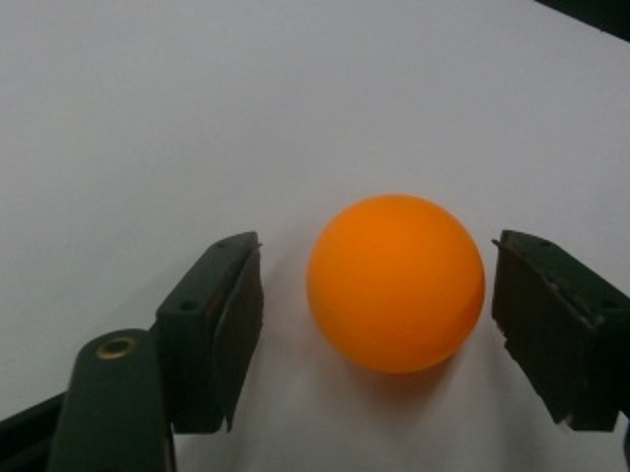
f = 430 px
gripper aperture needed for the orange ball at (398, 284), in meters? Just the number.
0.037
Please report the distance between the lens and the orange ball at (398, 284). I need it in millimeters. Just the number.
82
